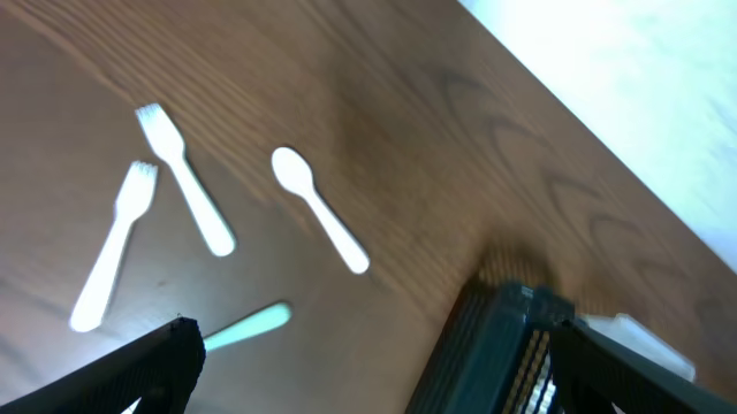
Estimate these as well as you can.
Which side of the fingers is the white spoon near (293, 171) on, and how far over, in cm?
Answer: 8.4 centimetres to the left
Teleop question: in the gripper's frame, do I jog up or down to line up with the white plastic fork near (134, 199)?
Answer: Down
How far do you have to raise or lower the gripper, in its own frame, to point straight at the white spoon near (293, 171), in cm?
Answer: 6.9 centimetres down
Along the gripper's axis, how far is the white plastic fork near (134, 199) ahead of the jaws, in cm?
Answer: About 25.2 centimetres
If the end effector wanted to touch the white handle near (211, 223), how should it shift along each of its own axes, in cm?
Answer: 16.0 centimetres to the left; 10.6 centimetres down; 25.7 centimetres forward
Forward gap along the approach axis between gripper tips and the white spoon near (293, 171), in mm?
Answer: About 305 millimetres
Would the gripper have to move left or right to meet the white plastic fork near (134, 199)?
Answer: Left
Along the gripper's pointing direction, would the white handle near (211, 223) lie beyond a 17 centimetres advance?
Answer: Yes
